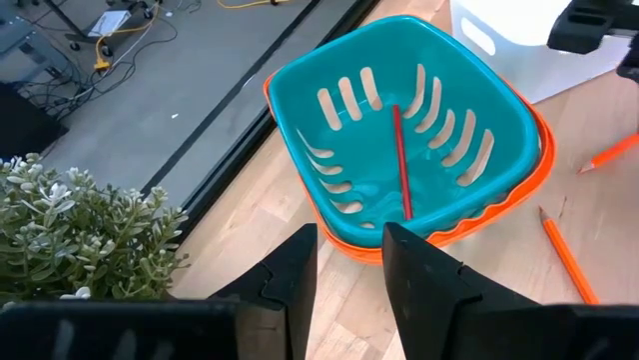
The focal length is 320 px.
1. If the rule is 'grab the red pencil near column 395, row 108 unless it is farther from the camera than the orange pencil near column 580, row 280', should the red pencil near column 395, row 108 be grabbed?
no
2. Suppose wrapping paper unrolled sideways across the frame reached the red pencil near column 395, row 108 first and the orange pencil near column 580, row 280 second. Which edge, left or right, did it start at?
left
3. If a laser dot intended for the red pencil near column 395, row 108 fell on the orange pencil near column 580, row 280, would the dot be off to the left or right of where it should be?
right
